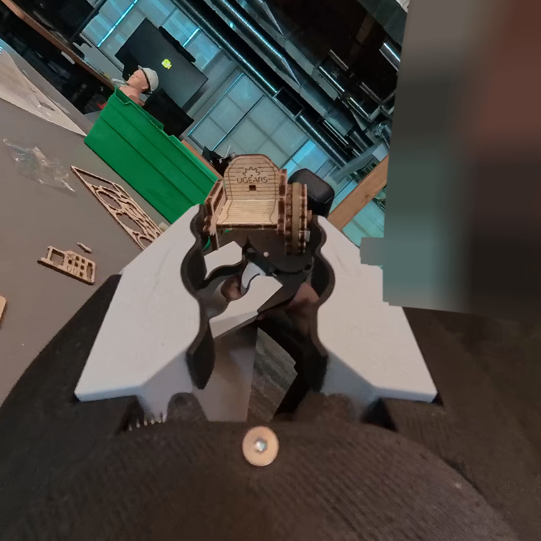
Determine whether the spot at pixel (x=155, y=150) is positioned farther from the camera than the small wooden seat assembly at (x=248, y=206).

Yes

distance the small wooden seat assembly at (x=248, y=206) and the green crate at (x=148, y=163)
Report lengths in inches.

Just about 16.0 in.

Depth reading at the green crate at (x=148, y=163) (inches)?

Looks like 18.3 in.

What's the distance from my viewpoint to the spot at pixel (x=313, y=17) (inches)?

Depth: 147.1 in.

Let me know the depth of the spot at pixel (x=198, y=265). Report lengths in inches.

It's about 4.0 in away.

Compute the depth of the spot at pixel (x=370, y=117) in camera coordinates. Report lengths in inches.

The spot at pixel (x=370, y=117) sits about 157.6 in away.

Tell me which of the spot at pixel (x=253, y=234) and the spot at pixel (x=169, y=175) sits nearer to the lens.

The spot at pixel (x=253, y=234), it seems.

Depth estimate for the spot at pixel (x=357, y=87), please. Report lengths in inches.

Close to 159.4 in.

